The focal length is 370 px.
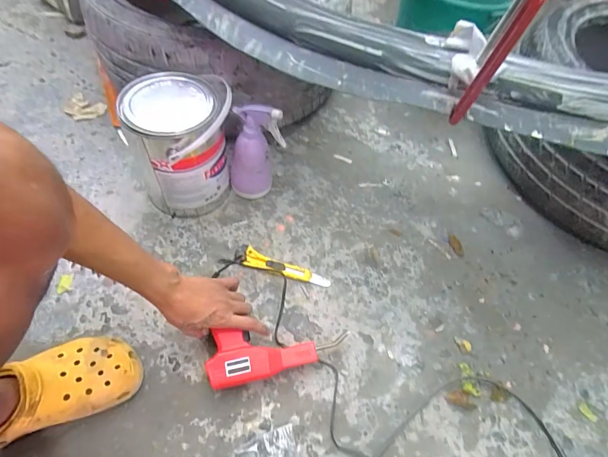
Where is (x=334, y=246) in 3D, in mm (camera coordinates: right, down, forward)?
(59, 34, 720)

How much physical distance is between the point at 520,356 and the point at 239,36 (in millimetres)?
705

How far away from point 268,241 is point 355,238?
0.564ft

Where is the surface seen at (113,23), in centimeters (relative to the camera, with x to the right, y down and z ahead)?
(-34.6, -37.1, 67.0)

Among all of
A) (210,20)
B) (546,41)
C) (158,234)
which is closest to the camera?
(210,20)

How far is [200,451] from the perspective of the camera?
515 millimetres

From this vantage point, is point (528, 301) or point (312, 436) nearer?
point (312, 436)

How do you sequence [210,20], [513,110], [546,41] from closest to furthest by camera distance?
1. [513,110]
2. [210,20]
3. [546,41]

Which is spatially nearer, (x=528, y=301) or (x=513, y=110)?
(x=513, y=110)

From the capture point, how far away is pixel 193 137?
22.36 inches

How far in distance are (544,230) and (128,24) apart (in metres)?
0.918

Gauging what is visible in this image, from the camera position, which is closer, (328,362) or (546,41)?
(328,362)

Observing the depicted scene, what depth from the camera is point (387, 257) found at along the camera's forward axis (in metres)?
0.714

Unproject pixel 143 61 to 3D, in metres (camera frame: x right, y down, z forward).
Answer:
(-0.304, -0.317, 0.699)

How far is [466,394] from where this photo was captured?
0.586 m

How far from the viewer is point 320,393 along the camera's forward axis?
1.874 ft

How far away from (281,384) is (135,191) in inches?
18.40

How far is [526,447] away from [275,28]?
73.6 cm

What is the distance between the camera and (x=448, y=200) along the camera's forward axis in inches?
32.13

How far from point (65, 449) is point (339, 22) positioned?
28.18 inches

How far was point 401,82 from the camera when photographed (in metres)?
0.537

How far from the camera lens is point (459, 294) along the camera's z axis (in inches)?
27.03

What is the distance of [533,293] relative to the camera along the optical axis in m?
0.705
